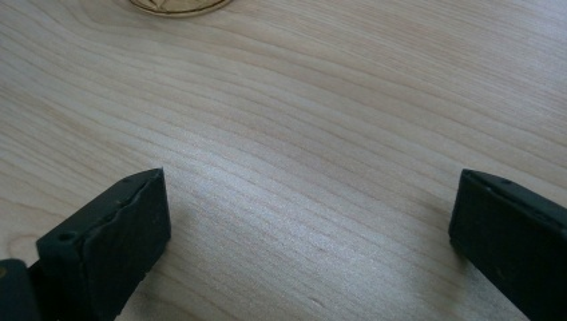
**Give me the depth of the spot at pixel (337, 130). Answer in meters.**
0.112 meters

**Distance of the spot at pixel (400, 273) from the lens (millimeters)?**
90 millimeters

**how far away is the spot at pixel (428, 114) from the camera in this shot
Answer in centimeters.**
11.5 centimeters

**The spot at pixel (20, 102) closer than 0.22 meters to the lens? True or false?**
true

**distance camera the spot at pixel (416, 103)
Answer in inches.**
4.6 inches

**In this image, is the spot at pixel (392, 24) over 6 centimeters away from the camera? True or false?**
true

